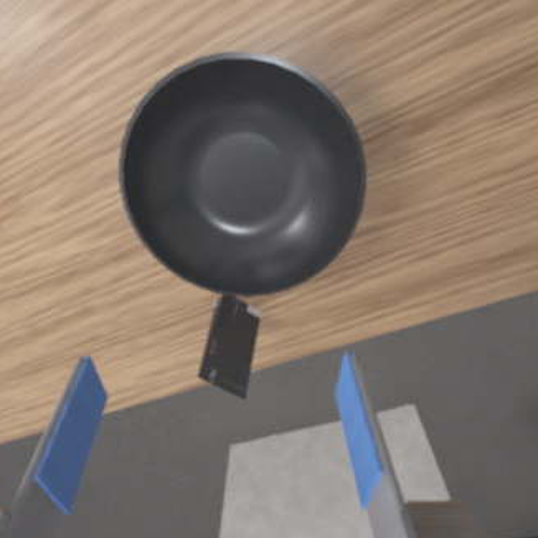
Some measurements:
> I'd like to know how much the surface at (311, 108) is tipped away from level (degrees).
50 deg
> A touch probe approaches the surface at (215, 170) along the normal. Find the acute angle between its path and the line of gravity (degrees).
0 deg
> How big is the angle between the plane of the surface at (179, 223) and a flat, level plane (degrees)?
41 deg
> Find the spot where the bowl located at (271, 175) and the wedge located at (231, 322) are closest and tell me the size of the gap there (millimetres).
32 millimeters
